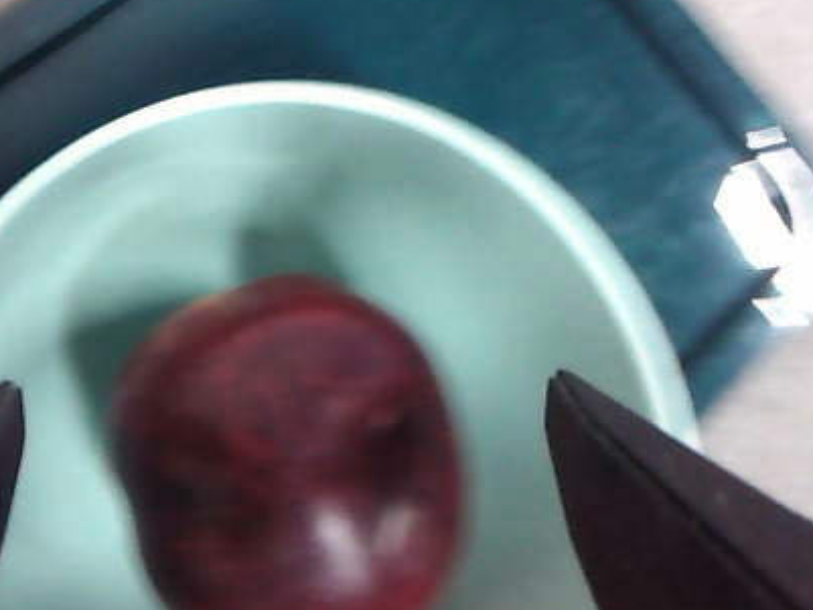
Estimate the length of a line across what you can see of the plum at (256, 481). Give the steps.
Real size ~ 5.4 cm
Endpoints: (134, 515), (451, 427)
Size in the image = sqrt((451 - 134)**2 + (515 - 427)**2) = 329 px
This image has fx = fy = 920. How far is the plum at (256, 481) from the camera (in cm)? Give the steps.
Distance from the camera = focal length * real size / size in the image = 920 * 5.4 / 329 = 15.1 cm
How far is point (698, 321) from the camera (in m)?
0.210
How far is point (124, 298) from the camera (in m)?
0.184
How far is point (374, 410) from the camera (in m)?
0.147
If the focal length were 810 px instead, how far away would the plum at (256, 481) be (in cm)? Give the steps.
Distance from the camera = focal length * real size / size in the image = 810 * 5.4 / 329 = 13.3 cm
